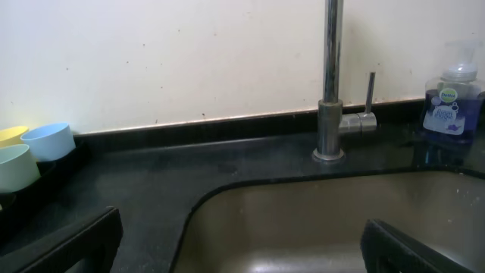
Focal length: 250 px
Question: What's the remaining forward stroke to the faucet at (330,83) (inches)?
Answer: ~11.4 inches

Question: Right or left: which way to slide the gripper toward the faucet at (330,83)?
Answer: Right

